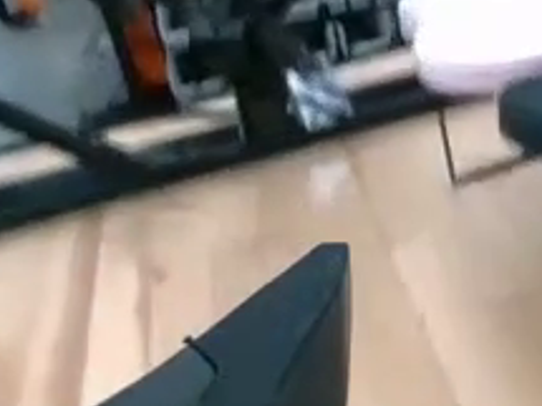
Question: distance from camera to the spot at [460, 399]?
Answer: 50.0 centimeters

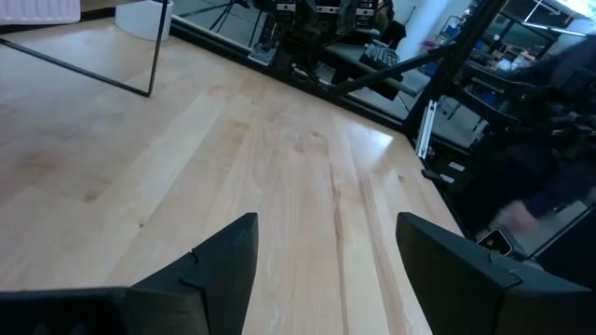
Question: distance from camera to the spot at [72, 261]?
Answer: 21.4 centimeters

